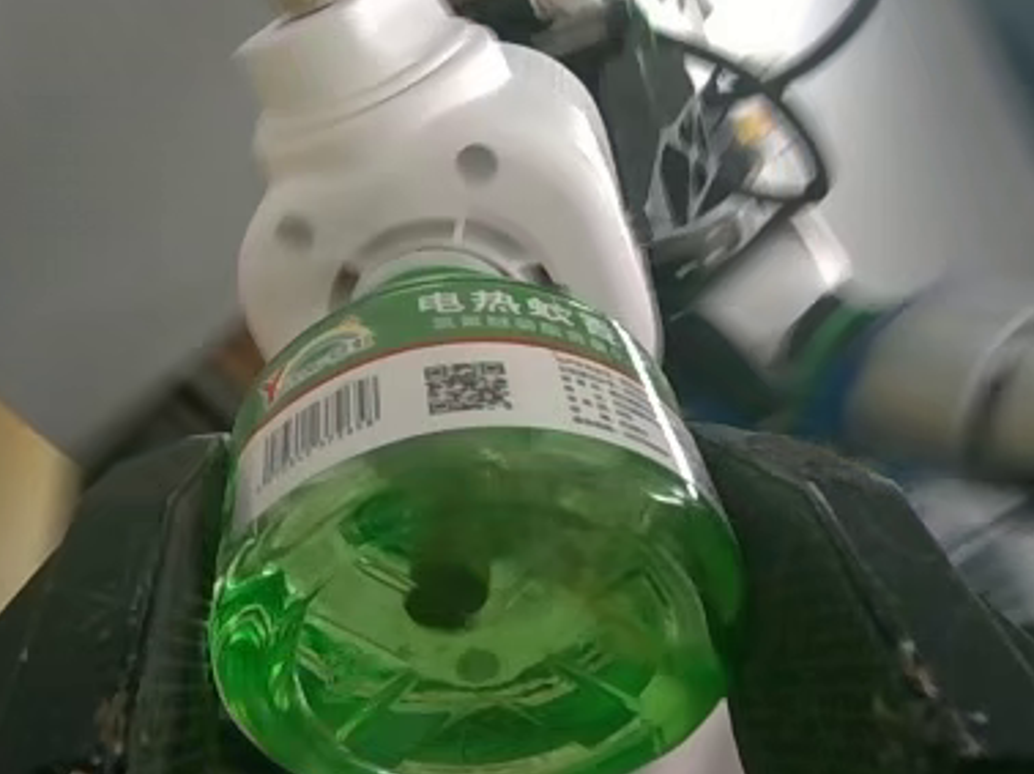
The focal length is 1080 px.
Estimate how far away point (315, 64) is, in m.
0.123
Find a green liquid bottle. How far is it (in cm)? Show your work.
Location: (477, 589)
Edges: (229, 514), (737, 578)
Span in the image = √((737 - 229)² + (578 - 514)²) = 512 px
Real span ≈ 3.8 cm
Depth = focal length · real span / span in the image = 1080 · 3.8 / 512 = 8.0 cm
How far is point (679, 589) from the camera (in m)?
0.080
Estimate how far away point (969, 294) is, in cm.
30.4
